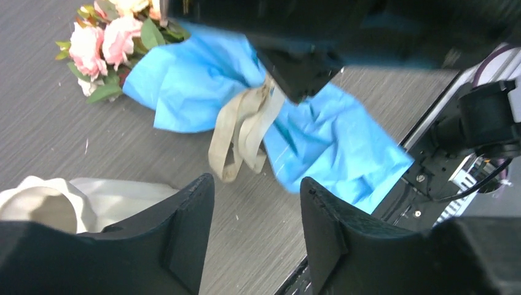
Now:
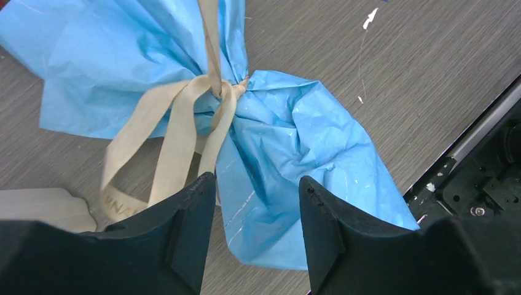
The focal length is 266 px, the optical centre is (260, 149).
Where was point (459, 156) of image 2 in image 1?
[408, 146]
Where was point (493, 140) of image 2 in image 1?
[427, 134]
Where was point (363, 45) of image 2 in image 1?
[342, 82]
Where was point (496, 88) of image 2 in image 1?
[427, 102]
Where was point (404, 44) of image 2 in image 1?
[368, 79]
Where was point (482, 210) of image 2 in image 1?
[423, 176]
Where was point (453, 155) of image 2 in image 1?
[405, 146]
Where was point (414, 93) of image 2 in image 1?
[376, 109]
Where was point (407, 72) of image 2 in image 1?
[371, 97]
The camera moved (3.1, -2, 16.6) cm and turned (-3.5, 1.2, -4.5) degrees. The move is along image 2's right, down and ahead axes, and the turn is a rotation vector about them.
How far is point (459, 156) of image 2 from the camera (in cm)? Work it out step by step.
Same point in image 1: (408, 146)
Lens distortion: small
Corrected for the turn = (408, 146) rotated by (3.5, -1.2, 4.5) degrees = (401, 141)
Disparity in x = 401 − 459 = -58 px
Pixels from centre = 401 − 260 = 141 px
Depth = (focal length × move right − pixels from centre × move ahead) ÷ disparity = (266 × 3.1 − 141 × 16.6) ÷ (-58) = (824.6 − 2340.6) ÷ (-58) = -1516 ÷ (-58) = 26.1 cm
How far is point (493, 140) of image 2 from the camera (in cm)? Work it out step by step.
Same point in image 1: (427, 134)
Lens distortion: small
Corrected for the turn = (427, 134) rotated by (3.5, -1.2, 4.5) degrees = (421, 131)
Disparity in x = 421 − 493 = -72 px
Pixels from centre = 421 − 260 = 161 px
Depth = (focal length × move right − pixels from centre × move ahead) ÷ disparity = (266 × 3.1 − 161 × 16.6) ÷ (-72) = (824.6 − 2672.6) ÷ (-72) = -1848 ÷ (-72) = 25.7 cm
